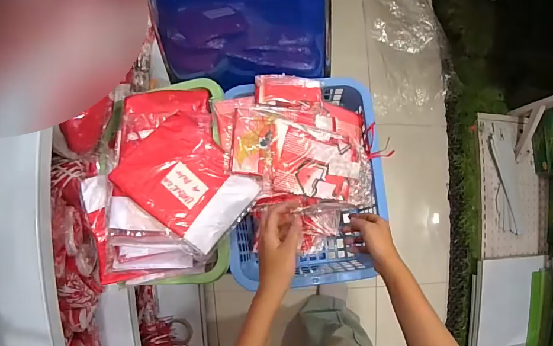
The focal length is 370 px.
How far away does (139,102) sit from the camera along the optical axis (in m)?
0.733

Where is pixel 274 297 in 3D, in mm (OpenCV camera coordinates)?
(-4, 162, 459)

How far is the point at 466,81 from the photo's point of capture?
1.257 metres

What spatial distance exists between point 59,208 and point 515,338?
5.017 ft

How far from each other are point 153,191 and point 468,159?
3.603 ft

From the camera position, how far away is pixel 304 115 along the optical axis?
28.28 inches

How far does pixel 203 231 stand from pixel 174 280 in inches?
5.37

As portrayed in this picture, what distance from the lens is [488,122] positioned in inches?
47.43

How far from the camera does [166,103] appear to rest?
0.743 metres

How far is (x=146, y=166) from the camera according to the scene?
2.114ft

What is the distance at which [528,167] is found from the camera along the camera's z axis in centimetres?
118.2

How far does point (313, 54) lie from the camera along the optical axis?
2.335 ft

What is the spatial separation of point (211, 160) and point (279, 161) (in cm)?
12.7

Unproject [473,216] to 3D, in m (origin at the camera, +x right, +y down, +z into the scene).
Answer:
(0.724, 0.144, 1.201)

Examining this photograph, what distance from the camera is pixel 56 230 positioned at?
0.681 meters

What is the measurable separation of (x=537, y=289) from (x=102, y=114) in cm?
149.7

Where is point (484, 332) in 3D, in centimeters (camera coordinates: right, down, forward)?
(75.9, 56.7, 107.8)
